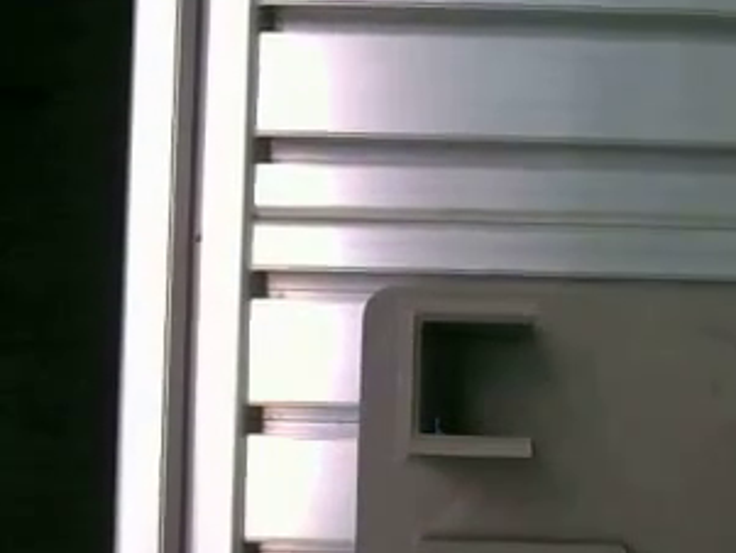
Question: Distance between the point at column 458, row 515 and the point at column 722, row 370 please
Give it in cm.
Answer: It comes to 8.6 cm.

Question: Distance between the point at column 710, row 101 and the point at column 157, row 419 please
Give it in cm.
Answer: It comes to 18.8 cm.

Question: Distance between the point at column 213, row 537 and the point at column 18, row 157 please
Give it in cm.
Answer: It comes to 104.6 cm.

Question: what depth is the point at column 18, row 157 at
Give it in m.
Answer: Depth: 1.239 m.

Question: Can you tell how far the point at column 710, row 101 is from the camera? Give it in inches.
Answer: Its depth is about 11.3 in.

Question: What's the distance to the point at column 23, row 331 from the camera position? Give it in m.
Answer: 1.205 m or so.

